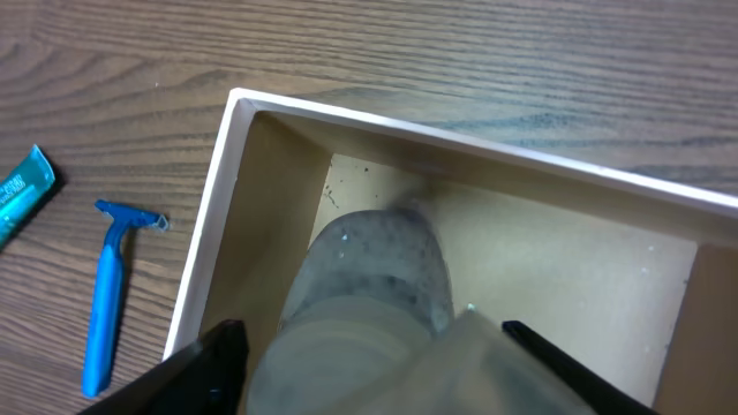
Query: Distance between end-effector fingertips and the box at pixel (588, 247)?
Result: Approximately 0.140 m.
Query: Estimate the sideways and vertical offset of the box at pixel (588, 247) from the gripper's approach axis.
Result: 0.108 m right, then 0.022 m down.
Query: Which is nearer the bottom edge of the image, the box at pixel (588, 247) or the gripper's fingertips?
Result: The gripper's fingertips.
